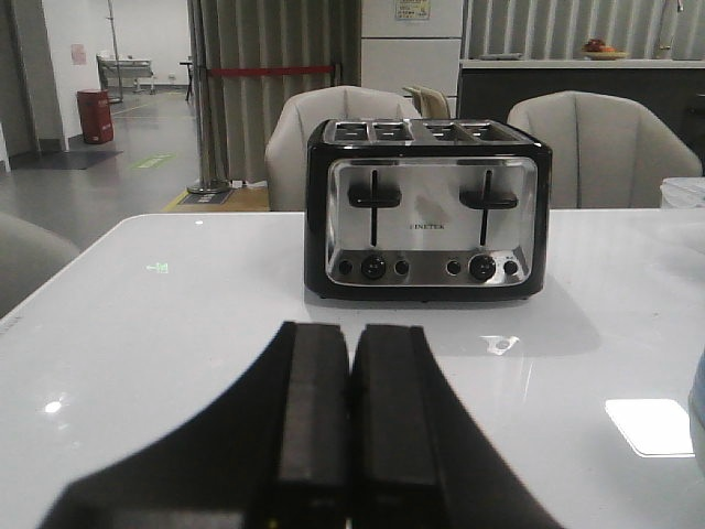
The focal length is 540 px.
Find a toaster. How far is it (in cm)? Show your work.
Position in the image: (426, 209)
Opposite edges: (307, 207), (548, 211)
Size in the image = √((548 - 307)² + (211 - 207)²) = 241 px
True size ≈ 25.0 cm
Distance from the camera = focal length × true size / size in the image = 540 × 25.0 / 241 = 56.0 cm
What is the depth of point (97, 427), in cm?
40.3
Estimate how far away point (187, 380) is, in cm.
45.8
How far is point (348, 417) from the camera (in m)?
0.088
